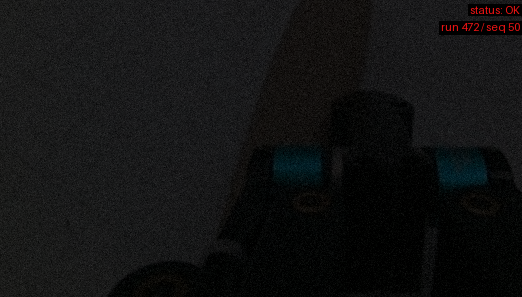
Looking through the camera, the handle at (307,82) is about 4 in away.
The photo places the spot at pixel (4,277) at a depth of 5 in.
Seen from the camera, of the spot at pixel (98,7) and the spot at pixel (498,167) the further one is the spot at pixel (98,7).
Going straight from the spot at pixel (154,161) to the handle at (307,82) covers 2 in.
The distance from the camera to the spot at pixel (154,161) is 5 in.
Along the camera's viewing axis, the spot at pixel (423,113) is 5 in out.
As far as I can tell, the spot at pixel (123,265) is 4 in from the camera.
